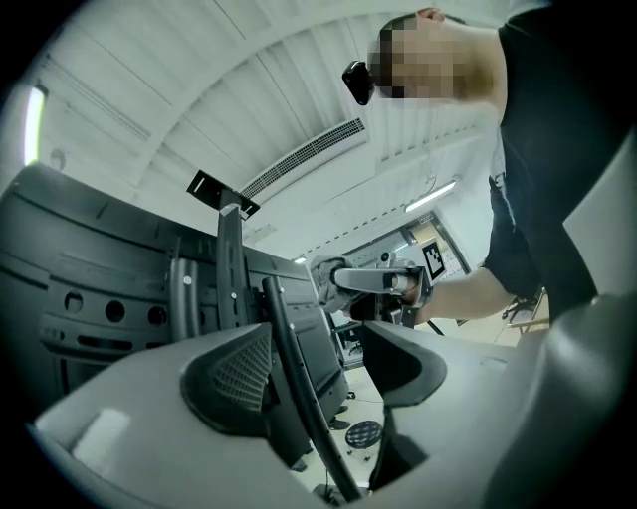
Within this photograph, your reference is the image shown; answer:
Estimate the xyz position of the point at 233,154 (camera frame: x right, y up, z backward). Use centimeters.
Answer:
(-83.4, 95.8, -121.5)

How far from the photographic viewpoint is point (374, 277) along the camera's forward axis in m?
0.186

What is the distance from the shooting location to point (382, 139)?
5.109 ft

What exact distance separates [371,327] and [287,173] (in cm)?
150.5

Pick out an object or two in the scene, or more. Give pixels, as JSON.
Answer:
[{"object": "thin black stand bar", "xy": [299, 398]}]

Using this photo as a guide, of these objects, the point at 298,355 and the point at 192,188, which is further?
the point at 192,188

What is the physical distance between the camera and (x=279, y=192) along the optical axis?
1518 millimetres

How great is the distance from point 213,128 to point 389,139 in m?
1.986

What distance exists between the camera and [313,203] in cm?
182.5

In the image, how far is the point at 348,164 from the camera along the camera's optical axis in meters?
1.430

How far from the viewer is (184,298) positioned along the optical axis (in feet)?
0.573

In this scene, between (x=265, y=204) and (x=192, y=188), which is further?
(x=265, y=204)

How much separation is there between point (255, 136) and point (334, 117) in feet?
2.632

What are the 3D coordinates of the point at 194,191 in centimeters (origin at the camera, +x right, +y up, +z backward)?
(-42.0, 20.5, -40.7)

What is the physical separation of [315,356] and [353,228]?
3256 millimetres

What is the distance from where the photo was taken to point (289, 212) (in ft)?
5.990

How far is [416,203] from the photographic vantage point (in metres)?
2.360

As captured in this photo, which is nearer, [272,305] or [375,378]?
[375,378]
